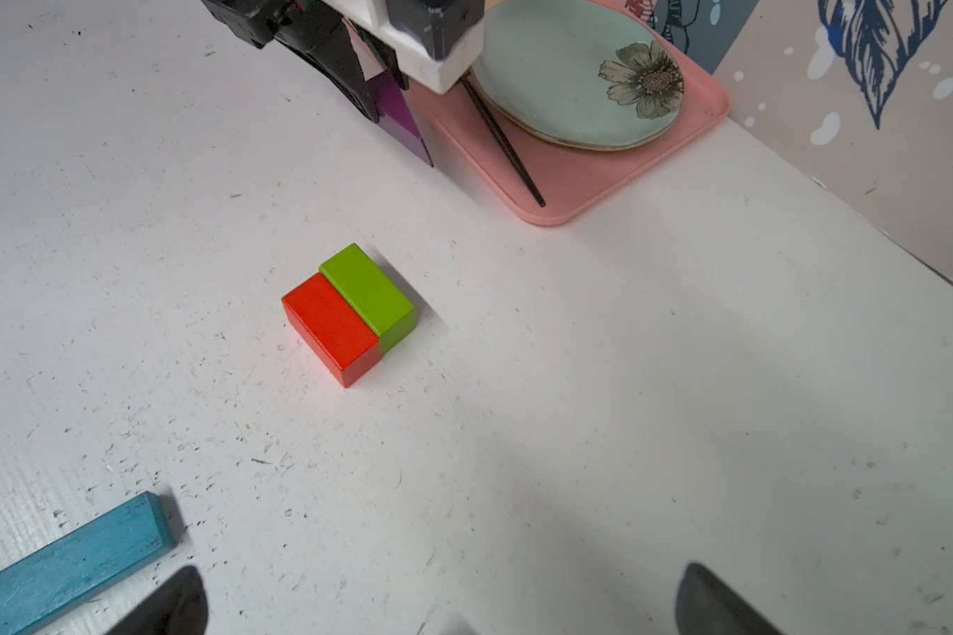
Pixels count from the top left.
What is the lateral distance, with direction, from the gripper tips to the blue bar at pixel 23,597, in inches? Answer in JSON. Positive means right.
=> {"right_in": -7.7}
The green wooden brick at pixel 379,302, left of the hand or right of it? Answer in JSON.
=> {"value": "left"}
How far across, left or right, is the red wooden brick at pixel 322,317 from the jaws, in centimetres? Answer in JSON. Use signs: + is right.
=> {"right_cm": -7.4}
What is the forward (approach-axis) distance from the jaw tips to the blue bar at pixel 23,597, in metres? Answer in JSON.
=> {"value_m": 0.078}
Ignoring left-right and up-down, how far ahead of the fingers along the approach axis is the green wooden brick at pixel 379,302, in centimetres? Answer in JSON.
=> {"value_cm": 20.2}
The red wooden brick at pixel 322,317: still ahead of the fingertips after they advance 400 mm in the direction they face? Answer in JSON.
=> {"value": false}
